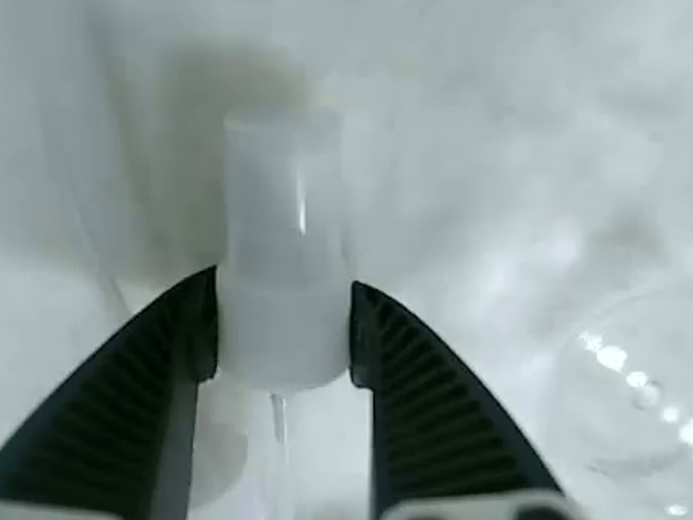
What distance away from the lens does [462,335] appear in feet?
0.474

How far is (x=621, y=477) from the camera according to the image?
0.531 ft

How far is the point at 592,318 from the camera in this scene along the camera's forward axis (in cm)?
14.2

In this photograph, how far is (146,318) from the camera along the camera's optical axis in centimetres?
11.9

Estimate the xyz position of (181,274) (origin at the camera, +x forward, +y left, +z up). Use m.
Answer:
(0.137, 0.033, -0.003)

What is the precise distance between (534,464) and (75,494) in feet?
0.191

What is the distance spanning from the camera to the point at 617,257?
5.36 inches

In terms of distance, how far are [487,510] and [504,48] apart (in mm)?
75

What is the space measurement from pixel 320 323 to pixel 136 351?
0.034m

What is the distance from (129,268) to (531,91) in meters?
0.083

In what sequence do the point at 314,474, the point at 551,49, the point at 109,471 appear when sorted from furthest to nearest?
1. the point at 314,474
2. the point at 551,49
3. the point at 109,471

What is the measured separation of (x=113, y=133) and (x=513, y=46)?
0.072 metres

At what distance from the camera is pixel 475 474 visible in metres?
0.092

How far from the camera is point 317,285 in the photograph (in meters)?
0.127

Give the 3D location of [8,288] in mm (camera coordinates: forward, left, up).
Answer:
(138, 69, -6)

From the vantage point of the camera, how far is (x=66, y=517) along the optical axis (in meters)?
0.076

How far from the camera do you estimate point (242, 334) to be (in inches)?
5.05

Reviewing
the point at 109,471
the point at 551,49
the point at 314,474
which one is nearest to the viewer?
the point at 109,471

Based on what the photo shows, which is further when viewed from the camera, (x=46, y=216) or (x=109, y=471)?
(x=46, y=216)

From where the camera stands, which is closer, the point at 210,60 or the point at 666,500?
the point at 210,60

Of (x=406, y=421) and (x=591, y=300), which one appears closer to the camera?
(x=406, y=421)

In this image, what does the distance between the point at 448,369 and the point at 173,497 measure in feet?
0.150

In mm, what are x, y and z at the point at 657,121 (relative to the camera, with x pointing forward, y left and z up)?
(124, -55, 24)
